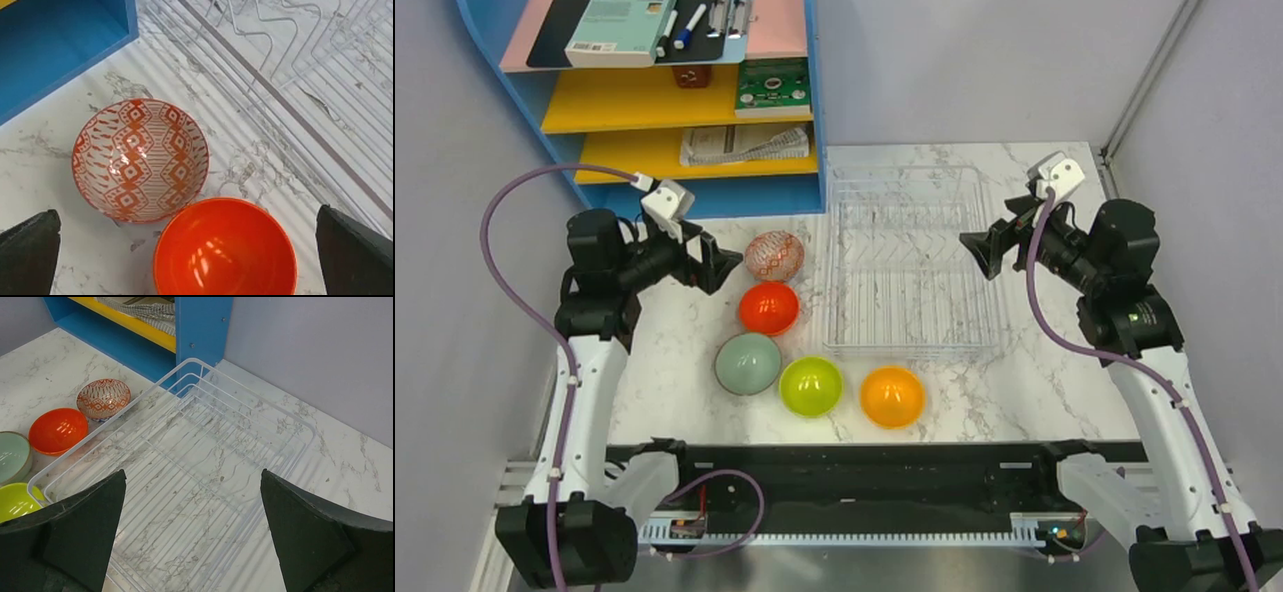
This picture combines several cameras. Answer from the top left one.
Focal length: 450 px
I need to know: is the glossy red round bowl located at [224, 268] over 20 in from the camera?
No.
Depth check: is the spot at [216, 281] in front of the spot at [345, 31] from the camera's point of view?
Yes.
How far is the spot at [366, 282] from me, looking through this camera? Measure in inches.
4.2
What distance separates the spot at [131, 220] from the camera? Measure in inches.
14.7
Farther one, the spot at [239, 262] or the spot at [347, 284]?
spot at [239, 262]
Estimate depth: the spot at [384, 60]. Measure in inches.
20.2
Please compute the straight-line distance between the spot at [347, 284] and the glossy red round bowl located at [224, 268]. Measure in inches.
10.5
